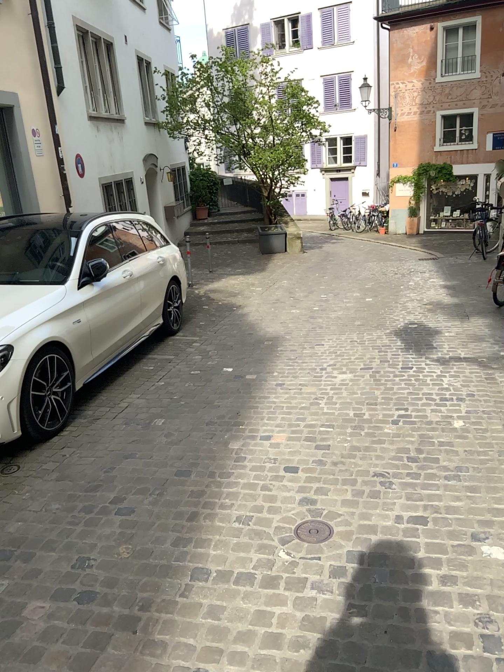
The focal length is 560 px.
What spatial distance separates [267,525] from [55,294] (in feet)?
8.97

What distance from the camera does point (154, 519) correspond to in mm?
2799

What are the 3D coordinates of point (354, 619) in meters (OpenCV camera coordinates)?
(0.38, 1.07, 2.06)

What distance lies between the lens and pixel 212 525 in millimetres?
2715

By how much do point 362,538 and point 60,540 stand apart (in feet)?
4.70

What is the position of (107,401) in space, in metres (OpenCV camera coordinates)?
(-1.17, 0.59, 4.55)

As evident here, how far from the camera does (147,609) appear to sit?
86.6 inches

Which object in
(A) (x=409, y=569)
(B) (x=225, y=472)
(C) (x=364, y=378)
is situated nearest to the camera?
(A) (x=409, y=569)

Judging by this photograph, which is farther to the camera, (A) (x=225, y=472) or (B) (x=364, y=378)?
(B) (x=364, y=378)

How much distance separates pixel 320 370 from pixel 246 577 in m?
2.68

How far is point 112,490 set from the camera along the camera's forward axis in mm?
3109

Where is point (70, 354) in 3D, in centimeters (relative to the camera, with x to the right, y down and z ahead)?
(-136, 19, 421)

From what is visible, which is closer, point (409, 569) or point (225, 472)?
point (409, 569)

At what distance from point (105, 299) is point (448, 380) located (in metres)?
2.88

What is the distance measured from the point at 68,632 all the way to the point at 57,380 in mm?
2179

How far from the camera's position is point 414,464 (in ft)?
10.2

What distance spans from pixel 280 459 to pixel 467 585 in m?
1.34

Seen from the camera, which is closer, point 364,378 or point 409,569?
point 409,569

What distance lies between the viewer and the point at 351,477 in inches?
120

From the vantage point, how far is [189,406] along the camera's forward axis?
4297 millimetres

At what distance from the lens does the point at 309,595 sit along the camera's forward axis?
2.19 m

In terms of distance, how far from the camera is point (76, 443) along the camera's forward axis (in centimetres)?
376

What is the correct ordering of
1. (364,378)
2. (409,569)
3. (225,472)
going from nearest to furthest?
(409,569) < (225,472) < (364,378)
